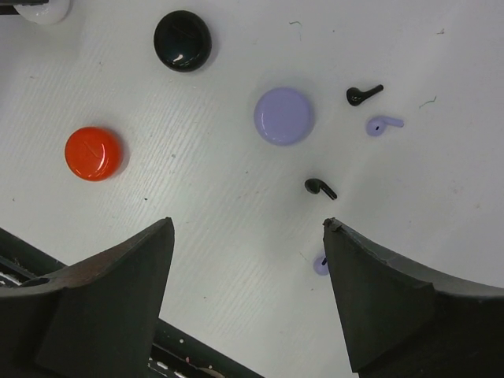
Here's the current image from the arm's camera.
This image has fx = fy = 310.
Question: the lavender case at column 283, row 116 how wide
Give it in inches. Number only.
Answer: 2.0

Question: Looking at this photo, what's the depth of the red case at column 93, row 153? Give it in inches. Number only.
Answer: 10.6

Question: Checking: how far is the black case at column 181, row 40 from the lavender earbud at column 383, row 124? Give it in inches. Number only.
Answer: 7.3

